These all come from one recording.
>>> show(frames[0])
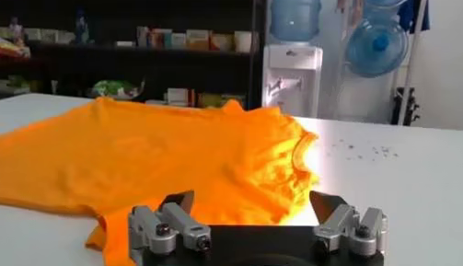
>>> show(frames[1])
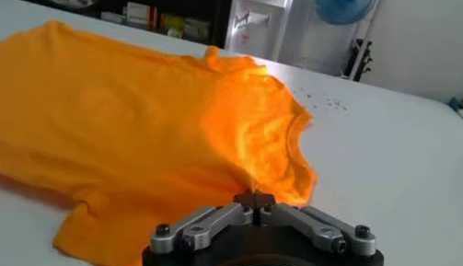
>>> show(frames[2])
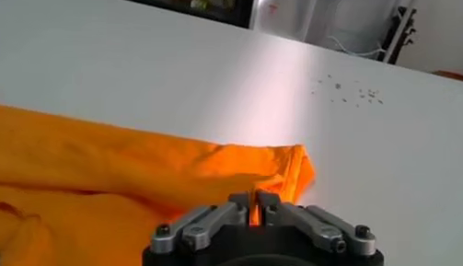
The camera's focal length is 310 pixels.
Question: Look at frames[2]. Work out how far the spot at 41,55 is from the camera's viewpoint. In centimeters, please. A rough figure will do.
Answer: 45 cm

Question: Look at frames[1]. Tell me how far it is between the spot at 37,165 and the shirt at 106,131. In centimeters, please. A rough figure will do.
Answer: 9 cm

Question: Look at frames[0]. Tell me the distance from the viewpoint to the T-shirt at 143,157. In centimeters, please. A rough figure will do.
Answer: 48 cm

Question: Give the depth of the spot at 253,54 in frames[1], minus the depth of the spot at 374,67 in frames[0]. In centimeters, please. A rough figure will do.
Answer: 26 cm

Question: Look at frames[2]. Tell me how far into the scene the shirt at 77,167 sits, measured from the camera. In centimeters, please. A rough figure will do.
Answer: 28 cm

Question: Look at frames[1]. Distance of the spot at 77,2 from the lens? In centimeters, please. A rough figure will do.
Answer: 177 cm

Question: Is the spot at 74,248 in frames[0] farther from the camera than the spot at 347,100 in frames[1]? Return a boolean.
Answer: false

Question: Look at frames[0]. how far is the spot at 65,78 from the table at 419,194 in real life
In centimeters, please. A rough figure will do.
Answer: 242 cm

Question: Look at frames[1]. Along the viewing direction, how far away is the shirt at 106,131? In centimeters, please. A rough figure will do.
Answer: 38 cm

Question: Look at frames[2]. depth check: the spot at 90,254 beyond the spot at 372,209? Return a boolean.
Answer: false

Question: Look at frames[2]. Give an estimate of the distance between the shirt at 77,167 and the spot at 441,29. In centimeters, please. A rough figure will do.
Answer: 197 cm

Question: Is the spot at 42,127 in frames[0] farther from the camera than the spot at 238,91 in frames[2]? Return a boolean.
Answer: true

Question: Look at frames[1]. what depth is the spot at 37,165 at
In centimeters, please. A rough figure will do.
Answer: 32 cm

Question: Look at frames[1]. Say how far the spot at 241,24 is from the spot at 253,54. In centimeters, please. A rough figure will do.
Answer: 18 cm

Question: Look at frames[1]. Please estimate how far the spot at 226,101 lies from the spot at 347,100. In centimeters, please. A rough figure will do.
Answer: 26 cm

